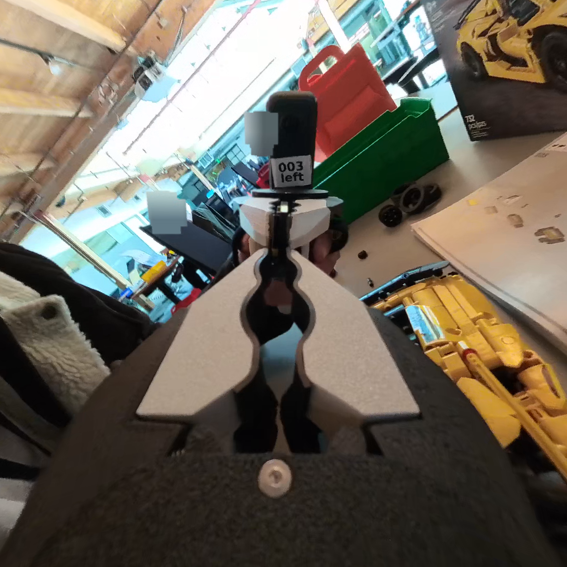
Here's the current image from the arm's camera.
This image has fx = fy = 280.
### Give the 3D distance separating the point at (79, 73) and the bench at (374, 255). Spell it out.
five hundred fifty-nine centimetres

### How far is the point at (483, 388) to the point at (445, 486)? Spell it out.
ten centimetres

### Work out how far the point at (554, 434) is from the point at (275, 246). Spell it out.
fifteen centimetres

### Depth reading at the bench at (374, 255)? Spell it out.
forty-two centimetres

### What depth does the camera see the point at (275, 246) at? Spell it out.
fourteen centimetres

### At what distance from the camera does the point at (445, 486) appear? Spell it out.
five centimetres

### Relative to the camera, is the point at (554, 434) farther off than the point at (79, 73)?
no

